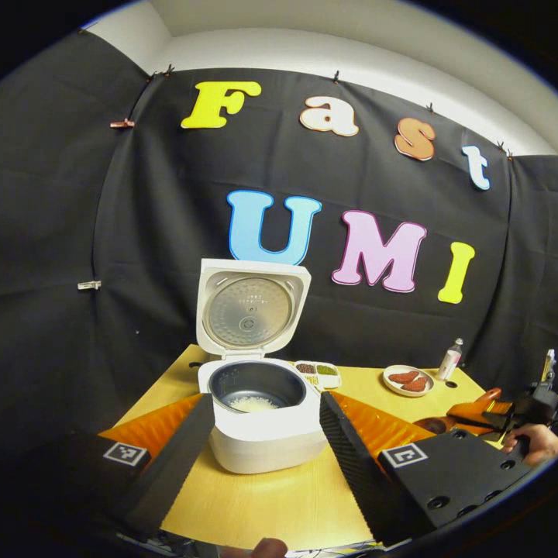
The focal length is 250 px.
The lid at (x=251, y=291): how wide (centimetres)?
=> 22.9 cm
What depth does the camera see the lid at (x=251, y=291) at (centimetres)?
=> 51.1 cm
